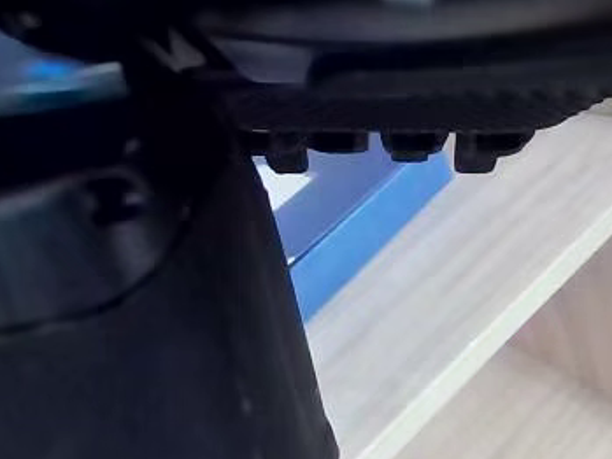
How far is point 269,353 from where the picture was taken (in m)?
0.06

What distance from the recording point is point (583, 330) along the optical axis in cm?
43.3

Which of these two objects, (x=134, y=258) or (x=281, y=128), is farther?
(x=281, y=128)

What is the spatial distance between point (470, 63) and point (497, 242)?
24.5cm

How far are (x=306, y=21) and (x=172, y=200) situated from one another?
0.069ft

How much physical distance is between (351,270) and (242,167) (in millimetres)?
259

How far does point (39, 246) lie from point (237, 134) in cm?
3.0

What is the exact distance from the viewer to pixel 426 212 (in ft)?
1.09

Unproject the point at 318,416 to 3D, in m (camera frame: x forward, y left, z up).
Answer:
(0.082, -0.002, -0.030)

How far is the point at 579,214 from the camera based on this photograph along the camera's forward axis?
26.6 centimetres

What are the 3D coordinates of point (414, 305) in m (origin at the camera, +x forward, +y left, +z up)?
(0.278, -0.059, -0.041)

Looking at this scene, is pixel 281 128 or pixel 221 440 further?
pixel 281 128

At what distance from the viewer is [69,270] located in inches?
1.88

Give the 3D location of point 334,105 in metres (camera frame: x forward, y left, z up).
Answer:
(0.067, -0.004, 0.015)

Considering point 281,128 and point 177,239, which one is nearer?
point 177,239

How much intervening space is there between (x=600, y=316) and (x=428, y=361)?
24.1cm

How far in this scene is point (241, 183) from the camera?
61 mm

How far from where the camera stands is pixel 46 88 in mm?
52

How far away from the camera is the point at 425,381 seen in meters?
0.23

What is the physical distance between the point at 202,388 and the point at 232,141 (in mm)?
28

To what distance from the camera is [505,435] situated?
56.7cm
